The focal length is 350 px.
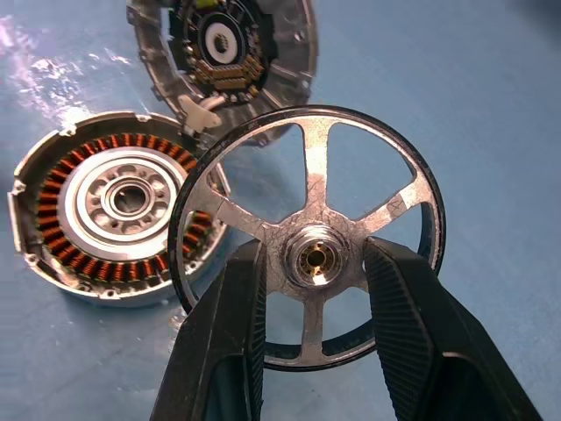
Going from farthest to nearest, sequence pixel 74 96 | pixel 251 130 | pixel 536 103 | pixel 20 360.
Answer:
pixel 536 103, pixel 74 96, pixel 20 360, pixel 251 130

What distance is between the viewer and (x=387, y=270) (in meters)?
0.081

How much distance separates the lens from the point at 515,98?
1.021ft

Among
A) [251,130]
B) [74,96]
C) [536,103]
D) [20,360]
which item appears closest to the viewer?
[251,130]

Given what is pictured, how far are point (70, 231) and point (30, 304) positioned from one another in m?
0.044

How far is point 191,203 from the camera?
3.82 inches

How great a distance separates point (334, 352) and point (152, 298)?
0.290 ft

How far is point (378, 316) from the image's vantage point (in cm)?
8.6

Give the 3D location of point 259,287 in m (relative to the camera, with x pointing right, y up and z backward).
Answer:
(-0.004, -0.017, -0.076)

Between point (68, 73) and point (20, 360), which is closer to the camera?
point (20, 360)

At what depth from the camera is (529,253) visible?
243 mm

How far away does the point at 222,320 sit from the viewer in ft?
0.218

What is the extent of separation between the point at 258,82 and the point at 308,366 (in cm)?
11.8

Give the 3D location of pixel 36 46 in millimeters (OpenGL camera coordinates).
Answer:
(-156, 106, -223)

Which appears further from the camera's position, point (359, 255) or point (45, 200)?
point (45, 200)

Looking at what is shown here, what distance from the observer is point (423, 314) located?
0.065 metres

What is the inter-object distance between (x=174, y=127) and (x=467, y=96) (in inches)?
9.93

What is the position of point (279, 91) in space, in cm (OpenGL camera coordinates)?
(0.1, 5.2, -15.1)

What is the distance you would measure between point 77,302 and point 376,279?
0.148 metres

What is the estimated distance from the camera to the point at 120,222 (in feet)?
0.525

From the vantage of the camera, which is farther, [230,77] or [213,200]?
[230,77]

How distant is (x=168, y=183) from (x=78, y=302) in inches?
2.84

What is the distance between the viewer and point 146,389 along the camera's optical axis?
15.9 centimetres
